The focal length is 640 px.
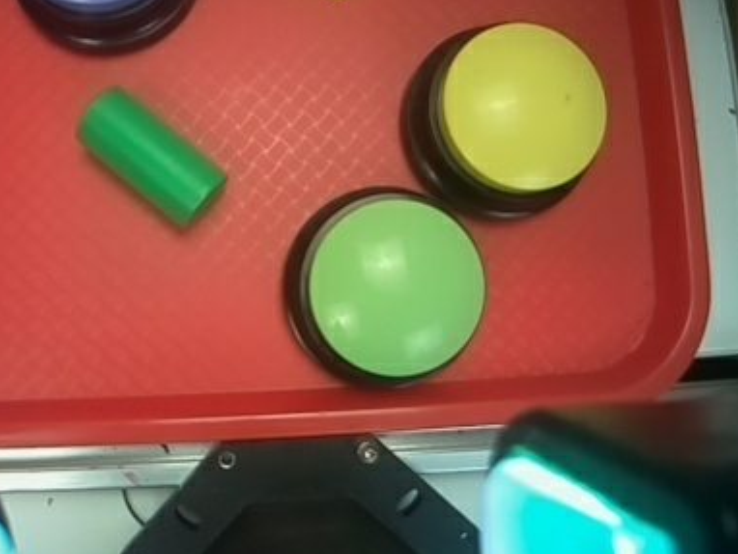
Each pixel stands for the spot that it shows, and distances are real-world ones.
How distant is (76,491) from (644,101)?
320mm

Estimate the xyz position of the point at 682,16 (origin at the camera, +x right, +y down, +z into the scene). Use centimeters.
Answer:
(15.8, -13.0, 33.5)

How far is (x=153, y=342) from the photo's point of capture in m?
0.27

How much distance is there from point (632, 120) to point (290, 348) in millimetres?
195

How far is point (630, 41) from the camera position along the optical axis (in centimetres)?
32.4

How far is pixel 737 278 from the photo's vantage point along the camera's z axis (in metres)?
0.33

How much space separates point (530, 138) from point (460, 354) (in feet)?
0.30

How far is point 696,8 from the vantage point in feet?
1.10

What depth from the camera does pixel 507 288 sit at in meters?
0.30

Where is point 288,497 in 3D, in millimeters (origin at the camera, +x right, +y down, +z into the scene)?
(-33, 93, 266)

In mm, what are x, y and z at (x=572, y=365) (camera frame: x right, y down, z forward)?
(94, 41, 309)

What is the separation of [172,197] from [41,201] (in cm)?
6.7

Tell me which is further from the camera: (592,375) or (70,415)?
(592,375)

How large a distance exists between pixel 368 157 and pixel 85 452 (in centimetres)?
18.4

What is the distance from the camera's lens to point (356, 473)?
27.2 cm

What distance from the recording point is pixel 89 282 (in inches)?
10.56

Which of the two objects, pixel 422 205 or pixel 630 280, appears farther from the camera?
pixel 630 280

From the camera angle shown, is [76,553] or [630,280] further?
[630,280]

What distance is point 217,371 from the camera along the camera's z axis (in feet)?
0.91

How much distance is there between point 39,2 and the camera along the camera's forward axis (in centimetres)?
24.8

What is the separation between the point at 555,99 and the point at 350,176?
0.09 meters
